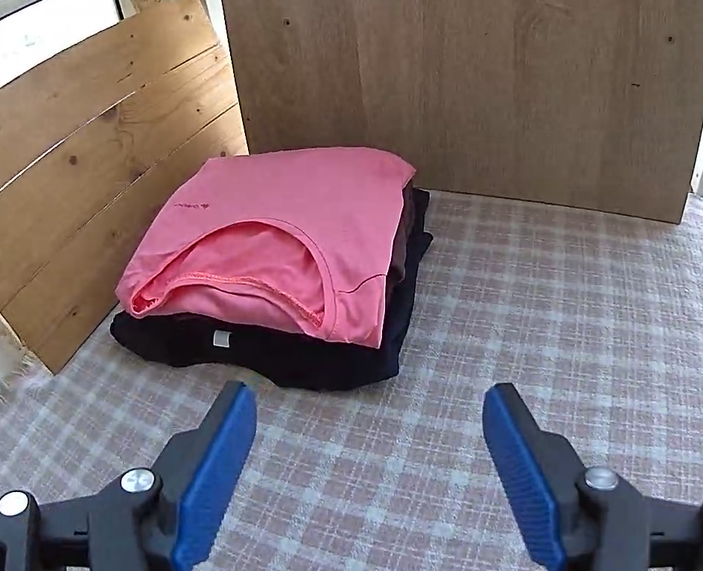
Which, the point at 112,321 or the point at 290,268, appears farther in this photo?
the point at 112,321

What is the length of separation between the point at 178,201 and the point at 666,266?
20.28 inches

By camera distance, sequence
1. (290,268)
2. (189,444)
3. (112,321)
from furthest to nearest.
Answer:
(112,321), (290,268), (189,444)

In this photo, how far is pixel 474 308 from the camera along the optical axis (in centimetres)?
39.7

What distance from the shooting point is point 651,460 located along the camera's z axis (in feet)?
0.87

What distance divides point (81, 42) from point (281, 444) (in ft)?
1.55

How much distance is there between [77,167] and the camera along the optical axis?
422 mm

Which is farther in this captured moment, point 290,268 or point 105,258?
point 105,258

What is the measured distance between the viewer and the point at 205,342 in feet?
1.29

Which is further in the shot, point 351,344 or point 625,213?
point 625,213

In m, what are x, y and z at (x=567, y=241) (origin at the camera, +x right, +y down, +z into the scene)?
(0.224, -0.045, 0.441)

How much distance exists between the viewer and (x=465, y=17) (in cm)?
39.9

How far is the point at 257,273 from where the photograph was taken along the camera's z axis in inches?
14.30

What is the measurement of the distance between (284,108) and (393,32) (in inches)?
6.89

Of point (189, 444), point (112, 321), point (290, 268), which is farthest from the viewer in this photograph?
point (112, 321)

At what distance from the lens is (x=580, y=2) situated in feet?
1.12

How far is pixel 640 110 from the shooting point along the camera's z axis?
0.38m

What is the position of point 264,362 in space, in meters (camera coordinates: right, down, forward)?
(-0.073, 0.064, 0.378)

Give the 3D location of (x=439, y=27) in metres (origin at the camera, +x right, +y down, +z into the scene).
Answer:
(0.090, -0.267, 0.415)

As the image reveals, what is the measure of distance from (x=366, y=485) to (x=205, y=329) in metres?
0.19

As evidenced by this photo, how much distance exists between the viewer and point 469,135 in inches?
18.95

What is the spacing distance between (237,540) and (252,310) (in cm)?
17.3
